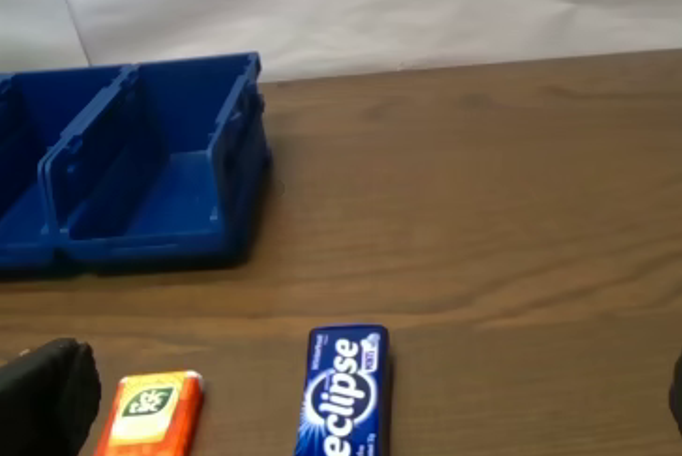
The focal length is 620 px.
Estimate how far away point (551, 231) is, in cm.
38.8
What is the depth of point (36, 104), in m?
0.476
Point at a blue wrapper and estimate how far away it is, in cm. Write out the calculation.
Pixel: (341, 453)
Endpoints: (303, 403), (389, 406)
Span in pixels = √((389 - 303)² + (406 - 403)²) = 86 px
Actual span ≈ 3.7 cm
Depth = focal length × actual span / span in pixels = 620 × 3.7 / 86 = 26.7 cm
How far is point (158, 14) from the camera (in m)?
0.572
